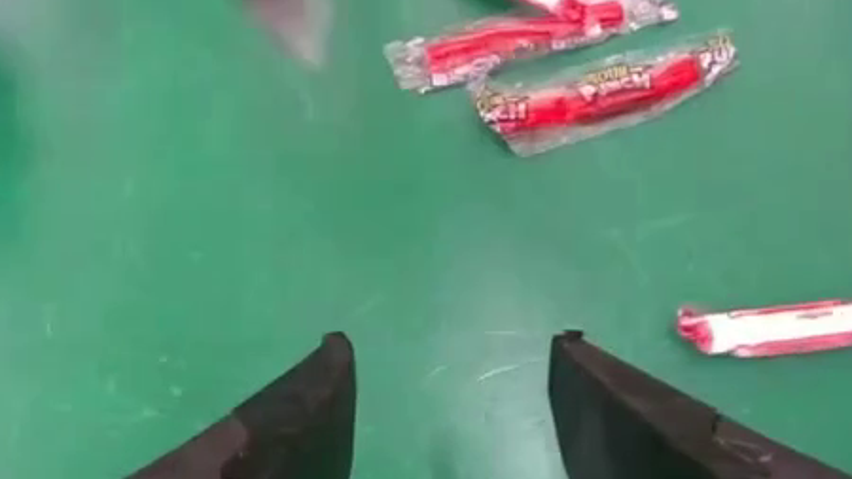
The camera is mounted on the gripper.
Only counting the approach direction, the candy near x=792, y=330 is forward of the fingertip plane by 3 inches.
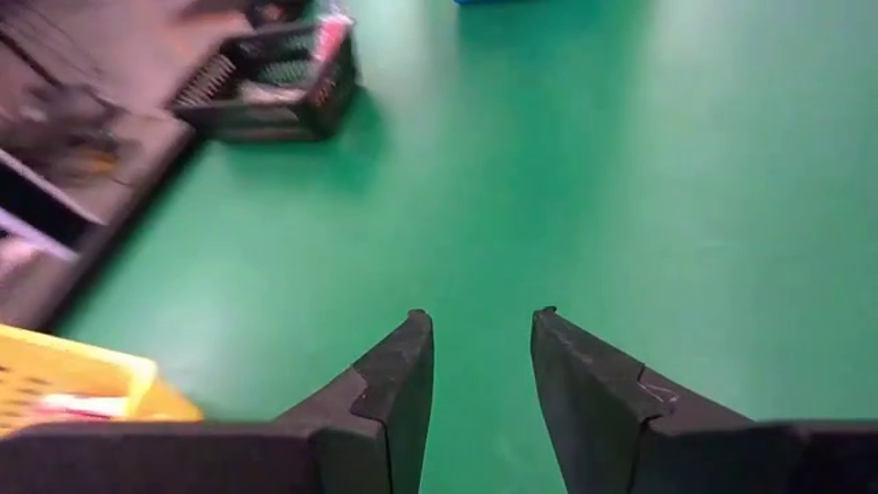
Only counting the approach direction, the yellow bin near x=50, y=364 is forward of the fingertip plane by 5 inches.
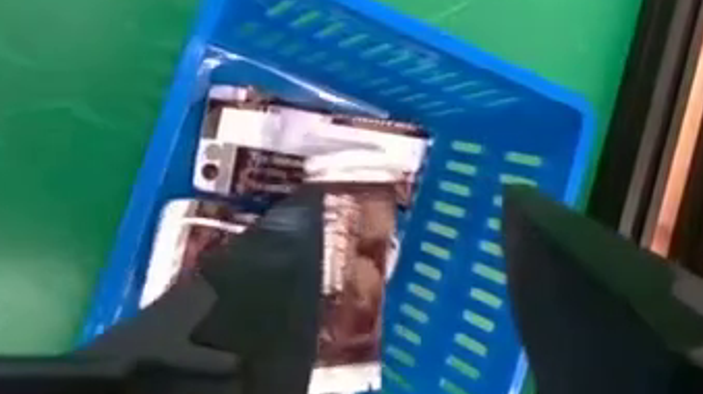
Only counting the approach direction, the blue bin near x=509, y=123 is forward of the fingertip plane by 4 inches.
